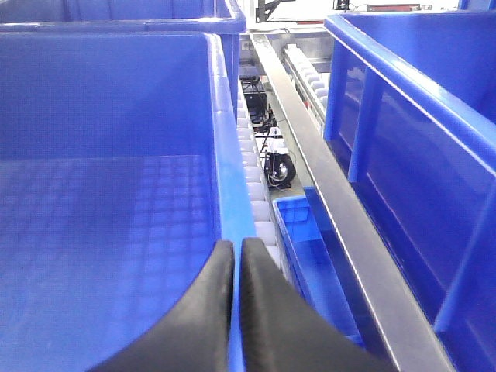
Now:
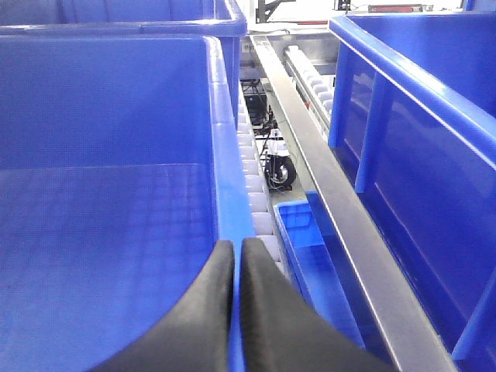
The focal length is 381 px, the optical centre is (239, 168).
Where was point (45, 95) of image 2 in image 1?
[53, 89]
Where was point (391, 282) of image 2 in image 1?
[379, 262]
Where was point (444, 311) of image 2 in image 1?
[429, 290]
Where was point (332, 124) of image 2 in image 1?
[327, 117]
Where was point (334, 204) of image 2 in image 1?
[328, 192]
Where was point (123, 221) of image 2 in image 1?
[127, 209]
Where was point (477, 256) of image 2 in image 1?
[457, 235]
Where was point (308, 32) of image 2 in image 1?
[306, 31]
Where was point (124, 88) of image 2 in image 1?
[128, 83]
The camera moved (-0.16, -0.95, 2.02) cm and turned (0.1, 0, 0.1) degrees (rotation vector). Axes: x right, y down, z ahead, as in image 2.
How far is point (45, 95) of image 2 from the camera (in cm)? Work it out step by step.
Same point in image 1: (53, 89)
Lens distortion: small
With the camera's turn undone = (53, 89) rotated by (-0.1, 0, -0.1) degrees = (53, 90)
Disparity in x = 53 - 45 = 8 px, too small to triangulate
Depth ≈ 41.1 cm
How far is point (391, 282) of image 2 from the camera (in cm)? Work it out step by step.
Same point in image 1: (379, 262)
Lens distortion: small
With the camera's turn undone = (379, 262) rotated by (-0.1, 0, -0.1) degrees = (379, 262)
Disparity in y = 262 - 282 = -20 px
Pixels from centre = 262 - 168 = 94 px
Depth = (focal length × move down - pixels from centre × move ahead) / disparity = (381 × (-0.95) - 94 × 2.02) / (-20) = (-361.95 - 189.88) / (-20) = -551.83 / (-20) = 27.6 cm
